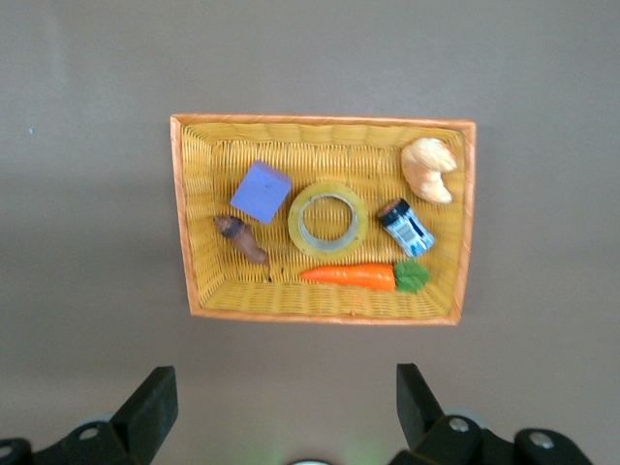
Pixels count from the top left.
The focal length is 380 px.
<question>What lateral and vertical jog brings the TCP onto the line toward the block @ 263,189?
A) right 5 centimetres, down 8 centimetres
B) right 5 centimetres, up 8 centimetres
C) left 5 centimetres, up 8 centimetres
D) left 5 centimetres, down 8 centimetres</question>
<answer>C</answer>
<question>how far forward must the claw go to be level with the basket @ 354,152
A) 74 centimetres
B) 40 centimetres</question>
<answer>B</answer>
<question>How far across, left or right, is the basket @ 354,152 from the jaws?
A) right 8 centimetres
B) left 8 centimetres</question>
<answer>A</answer>
<question>With 20 centimetres more along my pointing direction, would I still be short of the tape @ 320,249?
A) No
B) Yes</question>
<answer>B</answer>
<question>Do I correct left or right to get aligned with the tape @ 320,249?
A) left
B) right</question>
<answer>B</answer>
<question>If the hand keeps moving straight where it points, how far until the fingertips are level with the block @ 263,189?
A) 22 centimetres
B) 35 centimetres</question>
<answer>B</answer>
